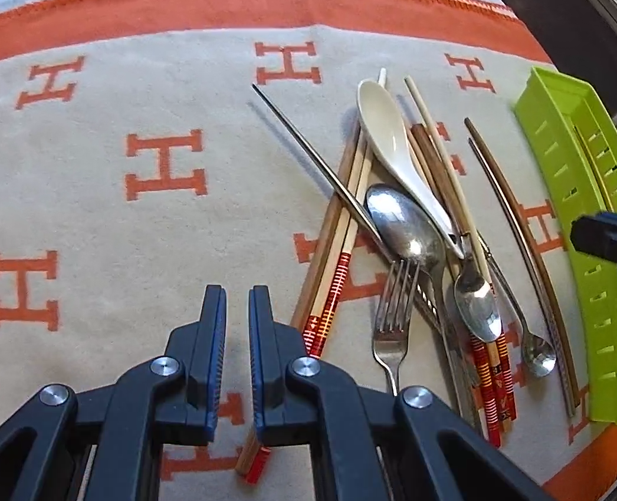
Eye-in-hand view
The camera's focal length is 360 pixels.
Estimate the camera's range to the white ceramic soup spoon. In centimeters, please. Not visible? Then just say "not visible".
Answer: The white ceramic soup spoon is at a depth of 22.2 cm.
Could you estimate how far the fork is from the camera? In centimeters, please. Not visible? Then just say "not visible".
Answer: The distance from the camera to the fork is 19.3 cm.
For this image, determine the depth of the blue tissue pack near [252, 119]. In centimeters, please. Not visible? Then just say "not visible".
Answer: not visible
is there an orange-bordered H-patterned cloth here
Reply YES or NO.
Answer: YES
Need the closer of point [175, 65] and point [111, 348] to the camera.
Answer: For point [175, 65] versus point [111, 348], closer to the camera is point [111, 348].
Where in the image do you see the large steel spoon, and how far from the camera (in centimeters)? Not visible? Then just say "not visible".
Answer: [402, 221], 20.2 cm
